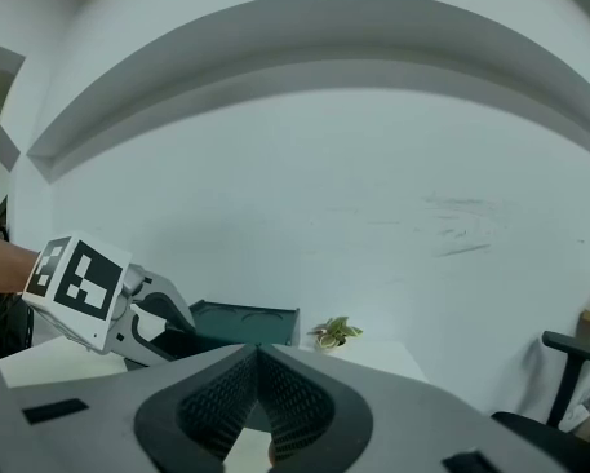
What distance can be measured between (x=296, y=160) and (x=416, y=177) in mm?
259

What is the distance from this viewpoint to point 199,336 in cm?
29.1

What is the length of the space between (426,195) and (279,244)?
13.16 inches

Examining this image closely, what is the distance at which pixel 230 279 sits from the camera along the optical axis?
0.427 metres

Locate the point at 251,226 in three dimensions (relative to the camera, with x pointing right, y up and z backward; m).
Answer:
(-0.096, 0.022, -0.422)

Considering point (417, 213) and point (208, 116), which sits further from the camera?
point (208, 116)

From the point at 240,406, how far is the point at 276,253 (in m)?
0.350

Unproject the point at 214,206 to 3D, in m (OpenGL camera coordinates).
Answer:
(-0.186, 0.074, -0.429)

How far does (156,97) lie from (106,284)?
2.112 ft

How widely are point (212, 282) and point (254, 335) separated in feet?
0.642

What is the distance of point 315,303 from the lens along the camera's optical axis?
0.410 meters

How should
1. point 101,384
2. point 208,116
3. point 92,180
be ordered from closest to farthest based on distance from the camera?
point 101,384
point 208,116
point 92,180

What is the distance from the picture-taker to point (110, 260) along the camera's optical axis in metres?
0.120

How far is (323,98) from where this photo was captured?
0.403 metres

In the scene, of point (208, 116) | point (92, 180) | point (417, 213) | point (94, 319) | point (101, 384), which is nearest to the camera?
point (101, 384)

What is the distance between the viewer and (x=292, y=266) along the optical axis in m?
0.414

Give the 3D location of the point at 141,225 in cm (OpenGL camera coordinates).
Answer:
(-43.9, 3.8, -45.3)

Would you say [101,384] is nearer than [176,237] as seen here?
Yes

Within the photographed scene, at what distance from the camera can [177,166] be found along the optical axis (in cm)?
43.9

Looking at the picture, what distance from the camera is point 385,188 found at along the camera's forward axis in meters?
0.396

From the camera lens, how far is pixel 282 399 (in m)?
0.071

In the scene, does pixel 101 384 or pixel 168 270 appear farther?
pixel 168 270

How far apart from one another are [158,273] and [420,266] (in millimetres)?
651
